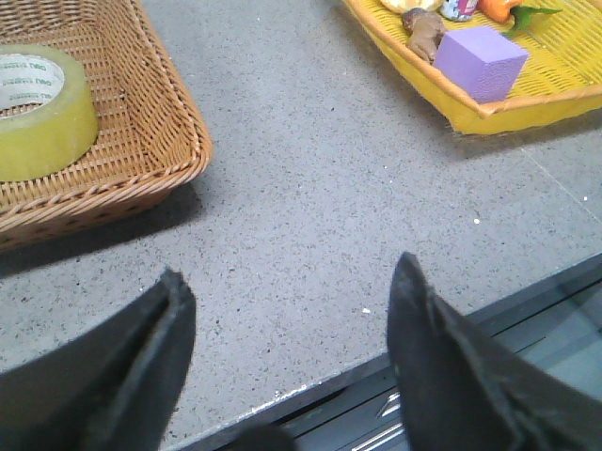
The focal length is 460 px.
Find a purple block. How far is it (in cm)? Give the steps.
Location: (477, 58)
Edges: (443, 37), (513, 83)
Size in the image = √((513 − 443)² + (83 − 37)²) = 84 px
Real size ≈ 8.3 cm
Distance = focal length × real size ÷ size in the image = 460 × 8.3 ÷ 84 = 45.5 cm
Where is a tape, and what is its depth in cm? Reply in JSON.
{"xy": [44, 138], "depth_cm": 33.5}
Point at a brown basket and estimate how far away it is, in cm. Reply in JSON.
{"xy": [151, 147], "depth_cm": 38.6}
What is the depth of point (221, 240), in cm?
35.6
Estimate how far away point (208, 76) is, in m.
0.494
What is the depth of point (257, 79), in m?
0.501
